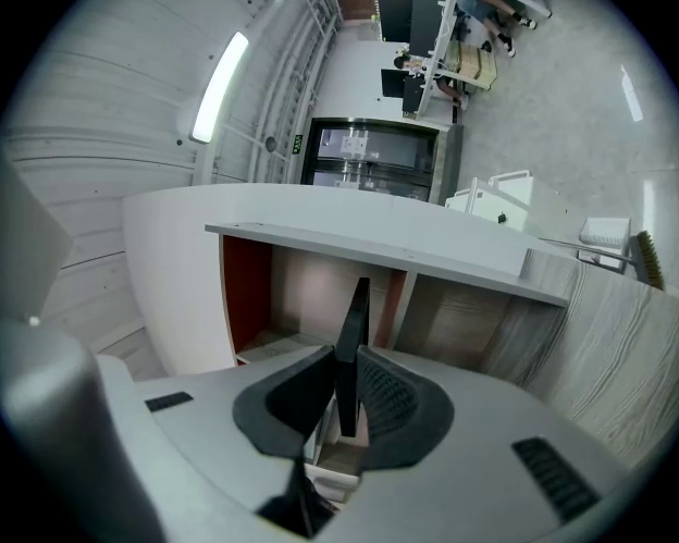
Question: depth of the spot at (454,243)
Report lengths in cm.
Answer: approx. 25.0 cm

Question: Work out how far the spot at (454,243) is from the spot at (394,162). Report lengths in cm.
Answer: approx. 282.0 cm

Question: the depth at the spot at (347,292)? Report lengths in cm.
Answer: approx. 32.2 cm

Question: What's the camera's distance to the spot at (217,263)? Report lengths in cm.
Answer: approx. 39.5 cm

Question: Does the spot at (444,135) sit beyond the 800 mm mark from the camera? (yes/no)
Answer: yes

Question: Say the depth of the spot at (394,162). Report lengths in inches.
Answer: approx. 92.0 in

